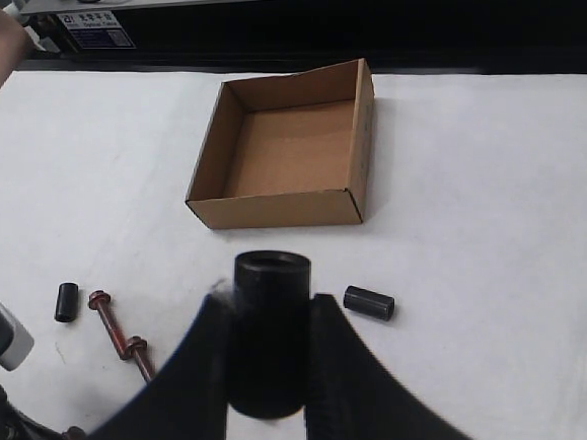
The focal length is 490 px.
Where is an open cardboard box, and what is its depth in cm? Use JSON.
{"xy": [288, 206], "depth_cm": 40.3}
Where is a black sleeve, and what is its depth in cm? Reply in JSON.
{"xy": [272, 334], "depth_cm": 10.5}
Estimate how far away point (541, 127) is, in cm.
39.8
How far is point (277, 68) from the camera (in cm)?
56.8
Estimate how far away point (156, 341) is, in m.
0.42
